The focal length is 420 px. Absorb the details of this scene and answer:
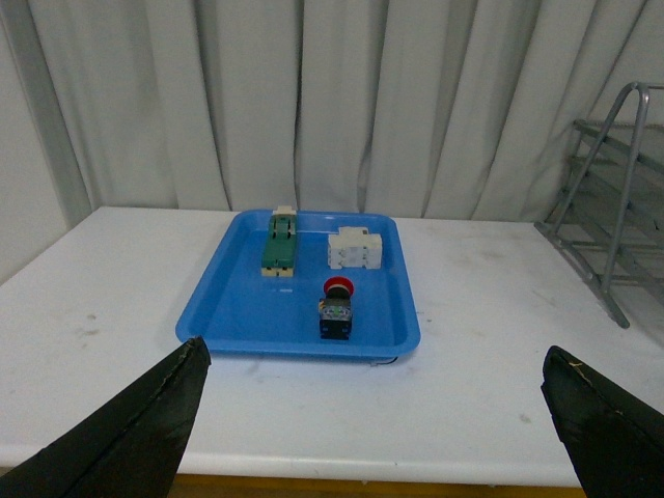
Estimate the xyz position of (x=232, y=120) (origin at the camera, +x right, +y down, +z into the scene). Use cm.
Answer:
(-15.4, -20.9, 64.5)

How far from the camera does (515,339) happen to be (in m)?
0.485

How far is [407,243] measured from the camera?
67.4 cm

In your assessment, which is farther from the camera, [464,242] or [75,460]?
[464,242]

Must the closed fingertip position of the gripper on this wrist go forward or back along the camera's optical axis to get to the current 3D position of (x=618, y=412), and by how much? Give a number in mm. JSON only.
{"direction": "back", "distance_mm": 25}

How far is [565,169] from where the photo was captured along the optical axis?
686mm

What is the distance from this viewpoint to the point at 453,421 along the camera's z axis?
38.5 centimetres

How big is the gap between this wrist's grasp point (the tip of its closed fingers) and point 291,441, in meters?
0.300

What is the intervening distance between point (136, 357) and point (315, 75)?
1.469 feet

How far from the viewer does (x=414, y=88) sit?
614 millimetres

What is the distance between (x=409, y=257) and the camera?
0.636 meters

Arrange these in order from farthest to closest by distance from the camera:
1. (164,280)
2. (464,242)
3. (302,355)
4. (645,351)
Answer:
1. (464,242)
2. (164,280)
3. (645,351)
4. (302,355)

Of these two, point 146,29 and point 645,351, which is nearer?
point 645,351

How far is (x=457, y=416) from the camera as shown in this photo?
39.1 cm

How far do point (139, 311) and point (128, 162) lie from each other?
0.313 m

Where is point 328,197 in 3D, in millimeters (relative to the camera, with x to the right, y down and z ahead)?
(-6, -100, 725)

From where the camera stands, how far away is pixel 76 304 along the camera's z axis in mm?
518

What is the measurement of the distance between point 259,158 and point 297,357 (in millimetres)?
368

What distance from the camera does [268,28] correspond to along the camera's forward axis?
1.877 ft

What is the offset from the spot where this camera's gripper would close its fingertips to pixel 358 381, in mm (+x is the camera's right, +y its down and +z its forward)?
(19, 108, 322)

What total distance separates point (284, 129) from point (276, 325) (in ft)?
1.066

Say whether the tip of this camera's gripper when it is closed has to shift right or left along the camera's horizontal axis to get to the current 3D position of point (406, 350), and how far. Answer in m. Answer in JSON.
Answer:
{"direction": "right", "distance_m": 0.067}

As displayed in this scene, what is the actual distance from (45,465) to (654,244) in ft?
2.010

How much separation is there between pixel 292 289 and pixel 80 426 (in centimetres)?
48.7

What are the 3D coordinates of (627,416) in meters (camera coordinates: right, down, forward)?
(0.054, 0.029, 0.075)

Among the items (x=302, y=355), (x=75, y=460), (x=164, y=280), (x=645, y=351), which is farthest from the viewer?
(x=164, y=280)

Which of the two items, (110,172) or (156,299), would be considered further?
(110,172)
